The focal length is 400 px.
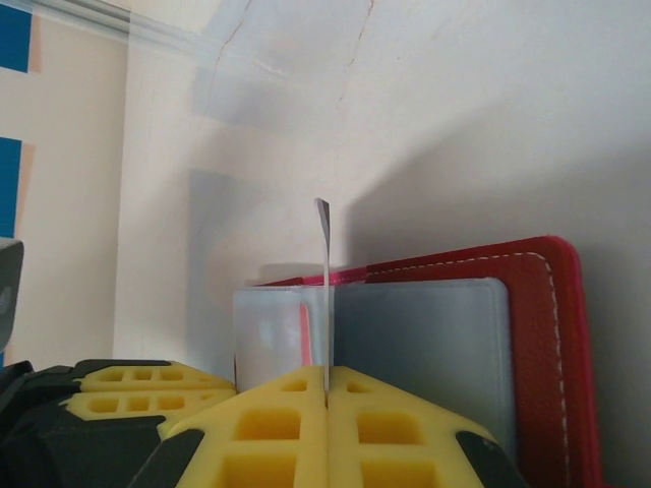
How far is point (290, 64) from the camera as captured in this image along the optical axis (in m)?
0.18

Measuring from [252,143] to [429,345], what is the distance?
15.1 cm

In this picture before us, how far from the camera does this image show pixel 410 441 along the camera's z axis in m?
0.07

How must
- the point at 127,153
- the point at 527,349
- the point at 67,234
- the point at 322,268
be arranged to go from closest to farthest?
the point at 527,349, the point at 322,268, the point at 127,153, the point at 67,234

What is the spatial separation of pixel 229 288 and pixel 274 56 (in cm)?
12.1

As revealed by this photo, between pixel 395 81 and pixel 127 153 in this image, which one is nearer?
pixel 395 81

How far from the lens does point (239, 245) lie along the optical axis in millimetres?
211

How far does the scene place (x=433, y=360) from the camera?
8.9 cm

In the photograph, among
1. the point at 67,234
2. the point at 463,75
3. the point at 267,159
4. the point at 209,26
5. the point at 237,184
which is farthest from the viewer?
the point at 67,234

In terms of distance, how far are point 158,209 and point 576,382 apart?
0.37 m

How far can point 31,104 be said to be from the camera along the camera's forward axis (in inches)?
23.90

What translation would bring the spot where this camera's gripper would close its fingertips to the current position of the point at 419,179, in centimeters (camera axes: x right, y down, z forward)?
(2.5, -5.2, 1.7)

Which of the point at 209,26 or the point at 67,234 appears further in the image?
the point at 67,234

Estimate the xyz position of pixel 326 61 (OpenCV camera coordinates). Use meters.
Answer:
(0.001, -0.070, 0.154)

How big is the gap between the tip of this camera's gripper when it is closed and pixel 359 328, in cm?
2.1

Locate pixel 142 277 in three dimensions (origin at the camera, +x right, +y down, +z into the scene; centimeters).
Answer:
(-19.0, 3.5, 41.8)

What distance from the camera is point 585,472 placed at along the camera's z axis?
64mm

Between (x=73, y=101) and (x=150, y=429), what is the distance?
2.231 ft

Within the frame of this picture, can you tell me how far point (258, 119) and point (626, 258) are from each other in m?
0.17

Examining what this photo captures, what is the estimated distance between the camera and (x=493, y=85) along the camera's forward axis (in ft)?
0.31

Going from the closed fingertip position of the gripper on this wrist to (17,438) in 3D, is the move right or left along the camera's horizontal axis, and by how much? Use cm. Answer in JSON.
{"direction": "left", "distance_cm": 9.8}

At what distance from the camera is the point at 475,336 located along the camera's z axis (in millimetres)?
80

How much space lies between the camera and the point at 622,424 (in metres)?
0.07

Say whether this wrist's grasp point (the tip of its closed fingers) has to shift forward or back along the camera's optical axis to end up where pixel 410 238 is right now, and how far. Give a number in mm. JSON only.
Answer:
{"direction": "forward", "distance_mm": 18}

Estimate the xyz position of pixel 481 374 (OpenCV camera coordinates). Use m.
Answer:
(0.031, 0.026, 0.078)

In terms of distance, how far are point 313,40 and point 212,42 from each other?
0.474ft

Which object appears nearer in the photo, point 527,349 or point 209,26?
point 527,349
